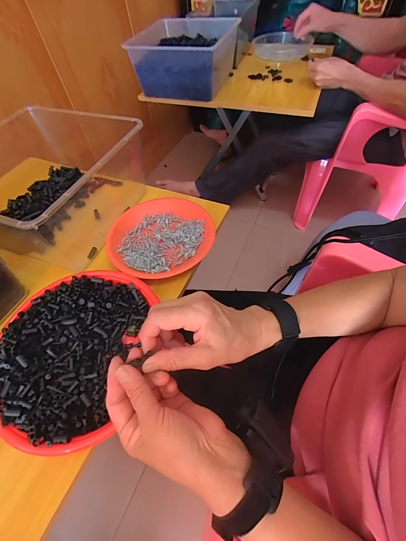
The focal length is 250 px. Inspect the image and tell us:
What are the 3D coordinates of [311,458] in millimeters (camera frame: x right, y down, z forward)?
(131, 226, 300)

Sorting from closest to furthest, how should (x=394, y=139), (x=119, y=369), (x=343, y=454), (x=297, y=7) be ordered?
1. (x=119, y=369)
2. (x=343, y=454)
3. (x=394, y=139)
4. (x=297, y=7)

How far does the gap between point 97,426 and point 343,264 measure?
1.463ft

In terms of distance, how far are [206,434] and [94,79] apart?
4.221 ft

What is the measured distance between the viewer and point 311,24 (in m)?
0.910

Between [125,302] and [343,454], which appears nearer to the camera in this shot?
[343,454]

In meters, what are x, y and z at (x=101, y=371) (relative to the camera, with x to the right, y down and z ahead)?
(-0.134, 0.134, 0.331)

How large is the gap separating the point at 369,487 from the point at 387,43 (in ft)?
4.508

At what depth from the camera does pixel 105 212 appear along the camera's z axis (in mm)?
541

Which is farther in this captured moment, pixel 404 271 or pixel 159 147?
pixel 159 147

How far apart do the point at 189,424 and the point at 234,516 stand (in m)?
0.076

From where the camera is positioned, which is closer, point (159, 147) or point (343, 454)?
point (343, 454)

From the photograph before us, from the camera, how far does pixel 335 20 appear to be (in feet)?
2.863

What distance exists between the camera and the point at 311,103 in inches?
32.89

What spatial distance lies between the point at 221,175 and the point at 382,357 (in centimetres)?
99.8

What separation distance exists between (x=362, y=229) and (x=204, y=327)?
61.3cm

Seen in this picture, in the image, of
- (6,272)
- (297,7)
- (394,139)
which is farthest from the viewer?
(297,7)

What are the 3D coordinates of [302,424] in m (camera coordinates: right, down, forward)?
(0.125, 0.193, 0.315)

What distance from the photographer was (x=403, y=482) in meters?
0.186

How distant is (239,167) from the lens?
103.5cm

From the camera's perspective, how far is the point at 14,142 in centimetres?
77.1

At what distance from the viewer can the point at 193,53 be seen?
69.9cm

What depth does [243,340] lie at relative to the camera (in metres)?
0.252
